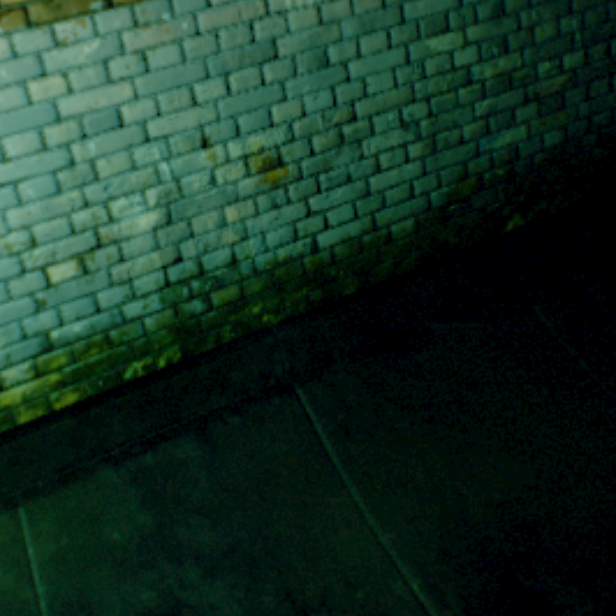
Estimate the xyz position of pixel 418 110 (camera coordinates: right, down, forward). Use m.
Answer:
(0.52, -0.95, 3.41)

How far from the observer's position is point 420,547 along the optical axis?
302 cm

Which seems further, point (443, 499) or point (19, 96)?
point (443, 499)

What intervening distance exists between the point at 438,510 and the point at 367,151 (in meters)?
1.55

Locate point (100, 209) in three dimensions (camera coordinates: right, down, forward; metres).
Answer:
(-0.85, -0.42, 2.98)

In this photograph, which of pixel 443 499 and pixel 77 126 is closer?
pixel 77 126

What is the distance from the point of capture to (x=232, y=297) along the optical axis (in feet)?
11.2

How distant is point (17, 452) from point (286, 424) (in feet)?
3.71

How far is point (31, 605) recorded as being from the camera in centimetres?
295

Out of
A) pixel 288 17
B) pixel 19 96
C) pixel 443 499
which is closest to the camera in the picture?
pixel 19 96

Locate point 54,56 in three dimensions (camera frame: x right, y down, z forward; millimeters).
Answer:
(-966, -964, 2657)

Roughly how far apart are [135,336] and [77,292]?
337 mm

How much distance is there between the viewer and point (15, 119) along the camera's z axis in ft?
8.85

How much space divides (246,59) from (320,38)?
1.15 feet

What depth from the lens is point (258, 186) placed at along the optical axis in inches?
127

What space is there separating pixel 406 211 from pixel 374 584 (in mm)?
1633

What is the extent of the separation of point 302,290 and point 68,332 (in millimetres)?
1077

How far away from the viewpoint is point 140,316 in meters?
3.25

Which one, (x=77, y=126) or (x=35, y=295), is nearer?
(x=77, y=126)

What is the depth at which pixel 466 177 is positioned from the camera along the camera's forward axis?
12.0 ft

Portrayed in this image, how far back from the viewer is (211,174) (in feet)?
10.2

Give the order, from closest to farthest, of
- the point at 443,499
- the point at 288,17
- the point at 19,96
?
1. the point at 19,96
2. the point at 288,17
3. the point at 443,499

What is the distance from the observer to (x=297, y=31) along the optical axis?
3008 millimetres
